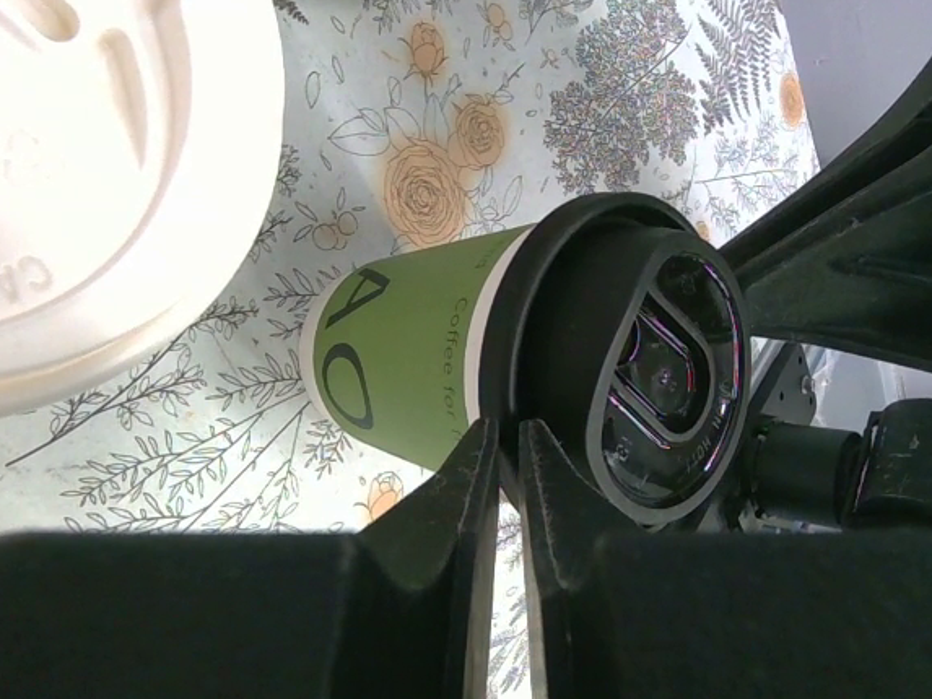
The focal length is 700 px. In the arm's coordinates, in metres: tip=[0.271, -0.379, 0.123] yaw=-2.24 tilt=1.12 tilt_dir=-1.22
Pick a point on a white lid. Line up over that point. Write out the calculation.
White lid: at (54, 67)
Where the gripper would land: (506, 423)
Gap right in the image ≈ -0.085 m
Gap up in the image ≈ 0.051 m
Image right, in the arm's axes = (cos(yaw), sin(yaw)) = (cos(-2.24), sin(-2.24)) = (-0.620, -0.784)
Image up, in the arm's axes = (-sin(yaw), cos(yaw)) = (0.784, -0.620)
Move = gap right · image right + gap up · image up = -0.085 · (-0.620, -0.784) + 0.051 · (0.784, -0.620) = (0.093, 0.035) m
Goal = tip + move = (0.271, -0.379) + (0.093, 0.035) = (0.364, -0.344) m
Length of the move = √(0.093² + 0.035²) = 0.099 m
Lined up already (within 0.02 m)? 0.099 ≥ 0.02, so no
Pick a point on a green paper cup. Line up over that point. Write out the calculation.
Green paper cup: at (394, 327)
Where the gripper would land: (506, 423)
Gap right in the image ≈ 0.007 m (as if seen from straight overhead; perspective puts the point's pixel left of the landing spot)
Gap up in the image ≈ 0.021 m
Image right, in the arm's axes = (cos(yaw), sin(yaw)) = (cos(-2.24), sin(-2.24)) = (-0.620, -0.784)
Image up, in the arm's axes = (-sin(yaw), cos(yaw)) = (0.784, -0.620)
Move = gap right · image right + gap up · image up = 0.007 · (-0.620, -0.784) + 0.021 · (0.784, -0.620) = (0.012, -0.019) m
Goal = tip + move = (0.271, -0.379) + (0.012, -0.019) = (0.283, -0.398) m
Length of the move = √(0.012² + (-0.019)²) = 0.022 m
Lined up already (within 0.02 m)? 0.022 ≥ 0.02, so no
